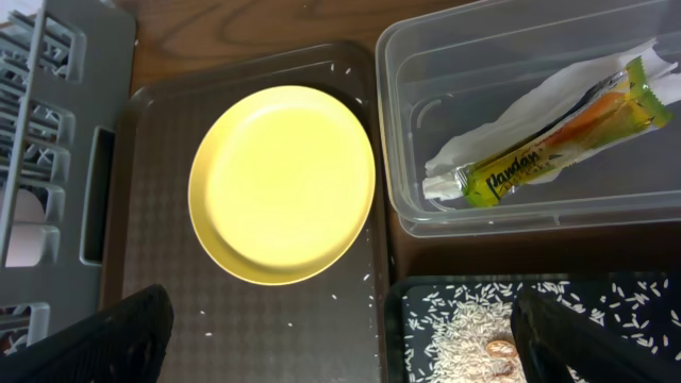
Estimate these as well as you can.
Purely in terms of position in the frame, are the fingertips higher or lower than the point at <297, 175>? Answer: Lower.
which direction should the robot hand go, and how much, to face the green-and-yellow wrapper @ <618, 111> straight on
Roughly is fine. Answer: 183 millimeters right; 25 millimeters up.
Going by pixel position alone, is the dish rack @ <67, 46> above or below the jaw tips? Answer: Above.
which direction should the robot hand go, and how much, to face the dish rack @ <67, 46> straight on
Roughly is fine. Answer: 289 millimeters left; 59 millimeters up.
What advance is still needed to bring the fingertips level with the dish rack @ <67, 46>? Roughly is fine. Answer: 320 millimeters.
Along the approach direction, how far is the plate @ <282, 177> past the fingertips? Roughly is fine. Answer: 236 millimeters.
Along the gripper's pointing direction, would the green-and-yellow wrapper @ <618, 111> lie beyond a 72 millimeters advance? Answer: Yes.
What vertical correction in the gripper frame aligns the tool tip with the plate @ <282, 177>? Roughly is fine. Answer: 56 millimeters down.
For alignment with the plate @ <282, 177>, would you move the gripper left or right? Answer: Left.
